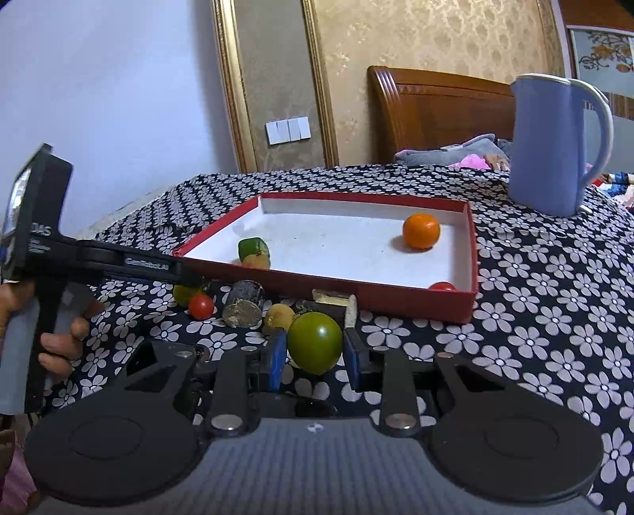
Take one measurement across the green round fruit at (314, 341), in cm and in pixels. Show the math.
Actual size ≈ 2.7 cm
Edge pixels: (299, 366), (329, 317)
Size in pixels = √((329 − 299)² + (366 − 317)²) = 57 px
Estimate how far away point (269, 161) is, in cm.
109.7
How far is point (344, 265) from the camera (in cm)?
30.9
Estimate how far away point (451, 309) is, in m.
0.208
